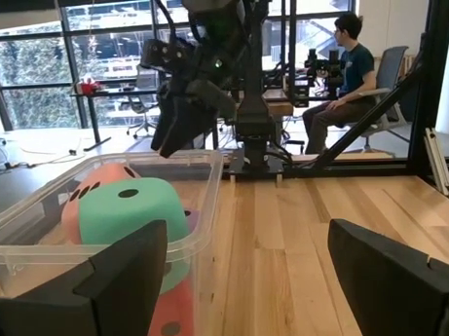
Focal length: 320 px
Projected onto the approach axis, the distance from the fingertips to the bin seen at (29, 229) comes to 6.1 in.
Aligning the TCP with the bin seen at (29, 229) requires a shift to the left.
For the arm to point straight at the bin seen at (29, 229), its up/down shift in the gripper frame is 3.4 in down.
